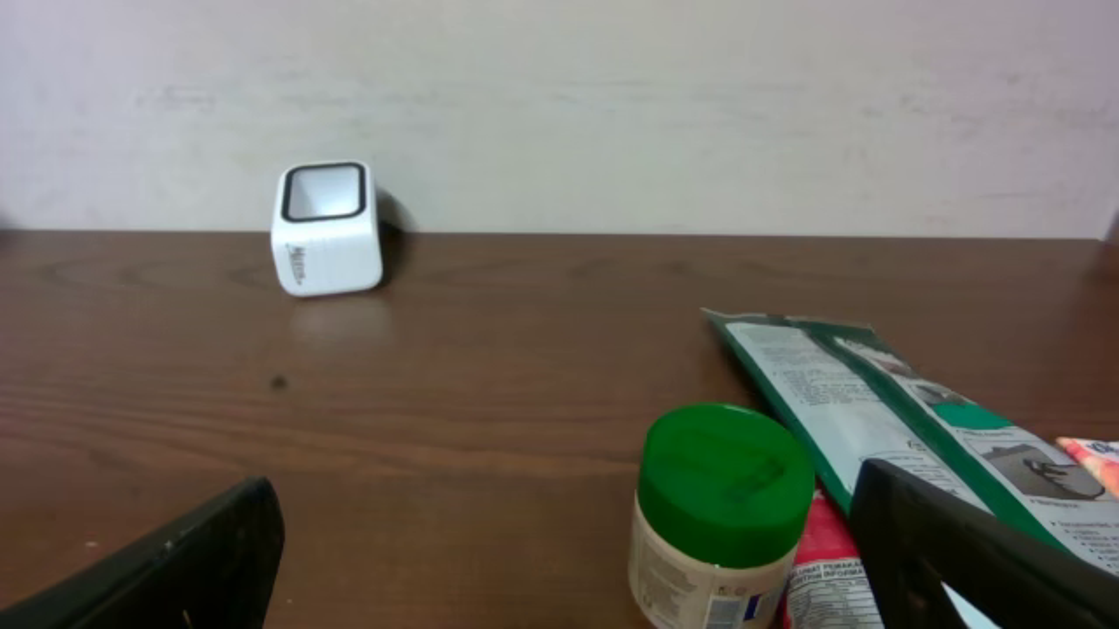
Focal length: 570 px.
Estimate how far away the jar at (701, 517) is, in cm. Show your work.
True size ≈ 5.9 cm
Edge pixels: (636, 509), (801, 530)
Size in pixels = √((801 - 636)² + (530 - 509)²) = 166 px
Depth = focal length × true size / size in pixels = 570 × 5.9 / 166 = 20.3 cm
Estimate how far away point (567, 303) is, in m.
0.49
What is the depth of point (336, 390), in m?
0.39
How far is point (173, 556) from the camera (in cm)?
7.0
